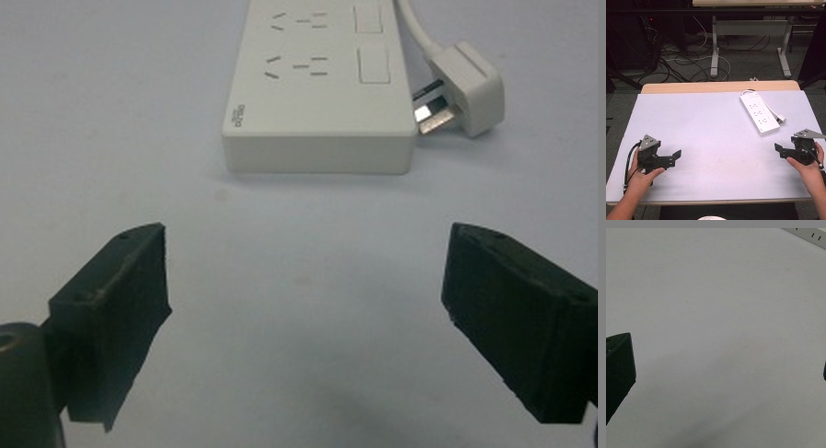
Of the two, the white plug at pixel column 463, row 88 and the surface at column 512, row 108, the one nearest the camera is the white plug at pixel column 463, row 88.
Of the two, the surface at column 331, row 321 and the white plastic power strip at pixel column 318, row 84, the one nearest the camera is the surface at column 331, row 321.
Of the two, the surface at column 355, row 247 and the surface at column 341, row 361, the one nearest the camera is the surface at column 341, row 361.
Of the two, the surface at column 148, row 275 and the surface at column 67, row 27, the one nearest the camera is the surface at column 148, row 275.
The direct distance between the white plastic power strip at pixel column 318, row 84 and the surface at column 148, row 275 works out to 14.2 cm.
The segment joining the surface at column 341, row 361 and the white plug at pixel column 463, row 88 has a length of 12.7 cm.
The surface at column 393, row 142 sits 17.9 cm from the camera.
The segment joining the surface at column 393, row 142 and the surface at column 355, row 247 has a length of 4.9 cm.
